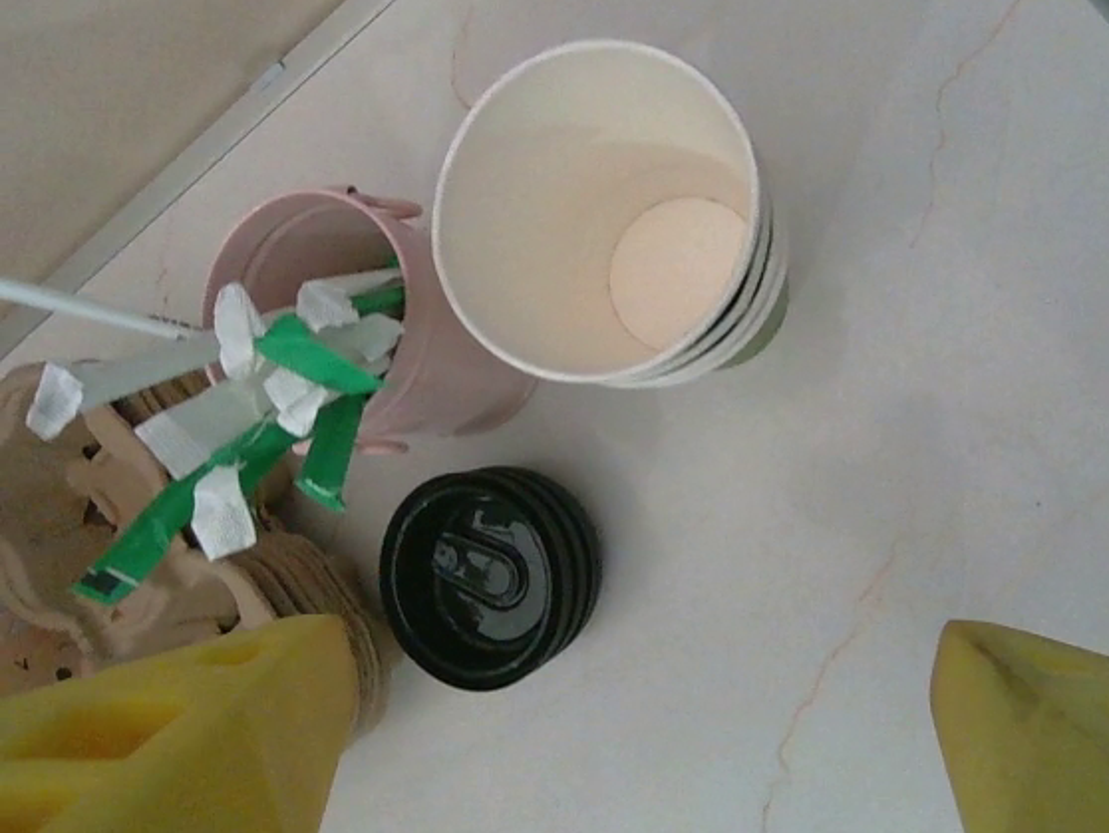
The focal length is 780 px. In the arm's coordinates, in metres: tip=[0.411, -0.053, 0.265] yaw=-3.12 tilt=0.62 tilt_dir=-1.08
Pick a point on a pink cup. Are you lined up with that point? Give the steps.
Pink cup: at (448, 386)
Going straight down, the gripper lands at: (822, 500)
Offset right in the image ≈ -0.137 m
Offset up in the image ≈ 0.046 m
Image right, in the arm's axes = (cos(yaw), sin(yaw)) = (cos(-3.12), sin(-3.12)) = (-1.000, -0.022)
Image up, in the arm's axes = (-sin(yaw), cos(yaw)) = (0.022, -1.000)
Move = offset right * image right + offset up * image up = -0.137 * (-1.000, -0.022) + 0.046 * (0.022, -1.000) = (0.138, -0.043) m
Goal = tip + move = (0.411, -0.053) + (0.138, -0.043) = (0.549, -0.096) m
Length of the move = sqrt(0.138^2 + (-0.043)^2) = 0.145 m
Lined up (within 0.02 m)? 0.145 >= 0.02, so no
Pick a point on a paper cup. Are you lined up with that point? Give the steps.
Paper cup: at (656, 251)
Going straight down, the gripper lands at: (822, 500)
Offset right in the image ≈ -0.062 m
Offset up in the image ≈ 0.102 m
Image right, in the arm's axes = (cos(yaw), sin(yaw)) = (cos(-3.12), sin(-3.12)) = (-1.000, -0.022)
Image up, in the arm's axes = (-sin(yaw), cos(yaw)) = (0.022, -1.000)
Move = offset right * image right + offset up * image up = -0.062 * (-1.000, -0.022) + 0.102 * (0.022, -1.000) = (0.064, -0.101) m
Goal = tip + move = (0.411, -0.053) + (0.064, -0.101) = (0.475, -0.154) m
Length of the move = sqrt(0.064^2 + (-0.101)^2) = 0.120 m
Lined up (within 0.02 m)? 0.120 >= 0.02, so no
